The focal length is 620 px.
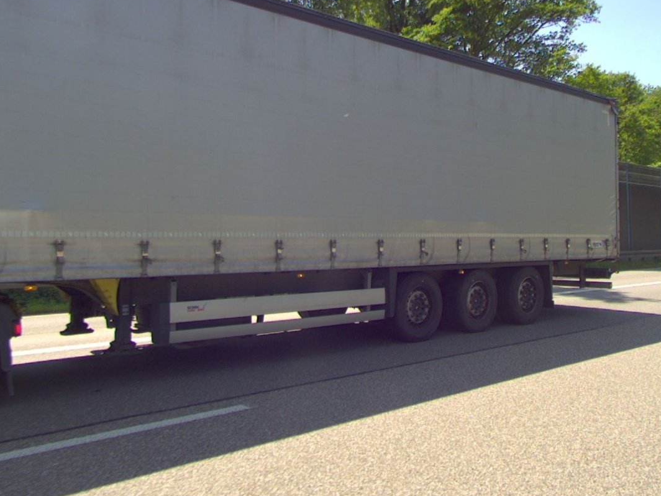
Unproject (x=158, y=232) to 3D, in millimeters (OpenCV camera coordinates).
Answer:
(-1676, -150, 6000)

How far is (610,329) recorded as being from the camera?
950 cm

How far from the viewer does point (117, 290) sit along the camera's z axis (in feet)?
20.7

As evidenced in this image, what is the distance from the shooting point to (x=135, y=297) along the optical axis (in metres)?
6.27

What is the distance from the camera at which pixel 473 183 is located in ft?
29.9

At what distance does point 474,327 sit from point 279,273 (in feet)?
11.2

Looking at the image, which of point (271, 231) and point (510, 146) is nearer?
point (271, 231)

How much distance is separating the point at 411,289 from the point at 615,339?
9.75 ft

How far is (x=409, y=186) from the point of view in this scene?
8.29 m

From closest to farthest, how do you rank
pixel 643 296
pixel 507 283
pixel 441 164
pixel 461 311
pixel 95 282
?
1. pixel 95 282
2. pixel 441 164
3. pixel 461 311
4. pixel 507 283
5. pixel 643 296

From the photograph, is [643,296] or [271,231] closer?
[271,231]

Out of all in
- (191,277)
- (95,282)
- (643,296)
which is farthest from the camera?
(643,296)

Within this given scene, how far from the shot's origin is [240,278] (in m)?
7.26

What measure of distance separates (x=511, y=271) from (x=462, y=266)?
150 cm

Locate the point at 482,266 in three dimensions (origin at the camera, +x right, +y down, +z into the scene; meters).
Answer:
(2.30, 0.26, 9.33)

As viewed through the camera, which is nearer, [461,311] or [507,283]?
[461,311]

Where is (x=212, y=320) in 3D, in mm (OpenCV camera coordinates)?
(-1308, 772, 6868)

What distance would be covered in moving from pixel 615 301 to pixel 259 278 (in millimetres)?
9201

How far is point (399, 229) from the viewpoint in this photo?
8141 millimetres

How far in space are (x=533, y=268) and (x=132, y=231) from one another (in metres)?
6.88

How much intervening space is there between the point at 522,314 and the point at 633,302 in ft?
14.8

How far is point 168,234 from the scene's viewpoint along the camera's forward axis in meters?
6.08

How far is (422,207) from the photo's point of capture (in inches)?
331
